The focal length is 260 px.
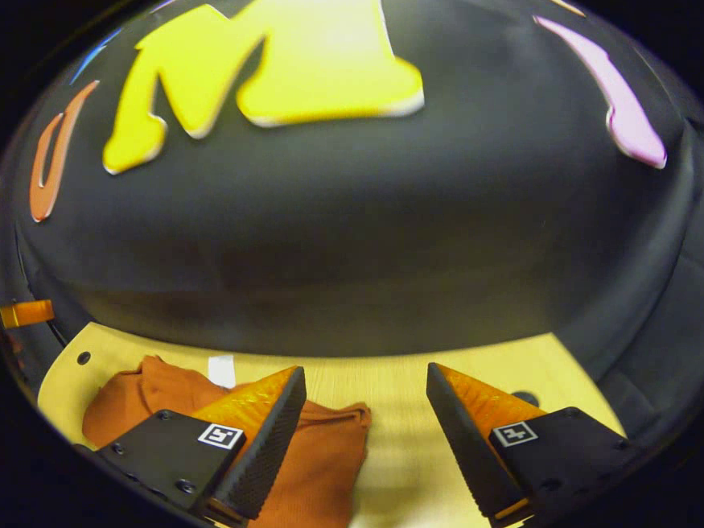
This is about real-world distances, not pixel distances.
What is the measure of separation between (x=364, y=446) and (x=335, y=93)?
0.373 metres

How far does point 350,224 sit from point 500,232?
0.146m

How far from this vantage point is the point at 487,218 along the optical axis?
8.33 inches

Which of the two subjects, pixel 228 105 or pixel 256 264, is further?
pixel 256 264

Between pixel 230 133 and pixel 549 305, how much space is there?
45.7cm

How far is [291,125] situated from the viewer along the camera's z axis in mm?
168

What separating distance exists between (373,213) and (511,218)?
13.5cm

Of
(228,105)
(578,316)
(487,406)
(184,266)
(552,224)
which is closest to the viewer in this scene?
(487,406)

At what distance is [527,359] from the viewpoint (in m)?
0.286

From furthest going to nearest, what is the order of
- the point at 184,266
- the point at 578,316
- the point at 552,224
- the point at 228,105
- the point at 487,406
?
1. the point at 578,316
2. the point at 184,266
3. the point at 552,224
4. the point at 228,105
5. the point at 487,406

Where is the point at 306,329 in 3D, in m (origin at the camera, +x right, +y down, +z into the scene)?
(-0.057, 0.093, 0.308)

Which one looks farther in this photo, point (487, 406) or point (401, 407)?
point (401, 407)

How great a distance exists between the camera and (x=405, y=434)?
0.729 feet

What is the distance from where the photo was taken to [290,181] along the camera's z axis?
192mm

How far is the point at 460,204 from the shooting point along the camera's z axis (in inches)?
8.00

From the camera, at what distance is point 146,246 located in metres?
0.230

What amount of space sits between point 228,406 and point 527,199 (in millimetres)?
287

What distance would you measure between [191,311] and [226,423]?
0.278 m

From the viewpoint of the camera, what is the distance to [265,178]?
0.190m

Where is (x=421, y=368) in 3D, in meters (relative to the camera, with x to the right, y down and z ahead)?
(0.092, 0.160, 0.313)

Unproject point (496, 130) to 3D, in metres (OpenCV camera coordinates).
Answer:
(0.119, -0.128, 0.164)

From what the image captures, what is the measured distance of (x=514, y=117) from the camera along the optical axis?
0.155 metres

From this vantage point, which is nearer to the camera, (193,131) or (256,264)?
(193,131)
